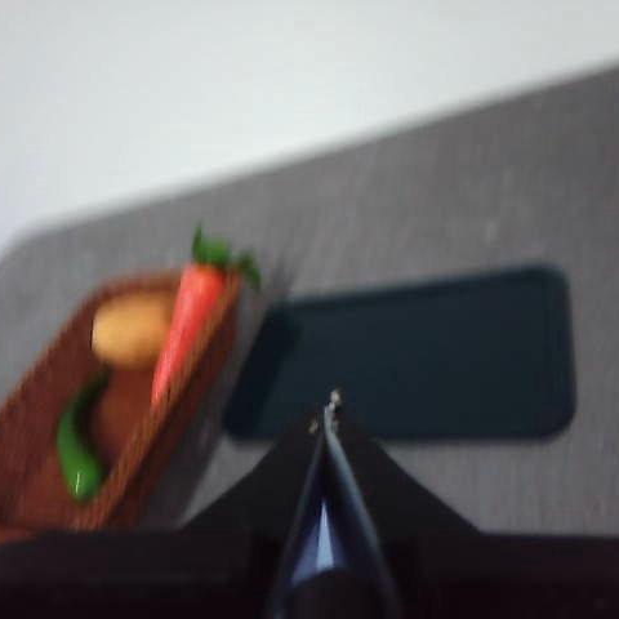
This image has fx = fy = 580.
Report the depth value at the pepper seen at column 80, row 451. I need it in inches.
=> 19.0 in
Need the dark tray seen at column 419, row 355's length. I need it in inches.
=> 10.7 in
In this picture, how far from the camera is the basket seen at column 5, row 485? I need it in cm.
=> 49.7 cm
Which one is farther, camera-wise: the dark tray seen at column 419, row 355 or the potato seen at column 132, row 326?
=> the potato
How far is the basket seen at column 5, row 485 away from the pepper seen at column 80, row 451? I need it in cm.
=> 7.8 cm
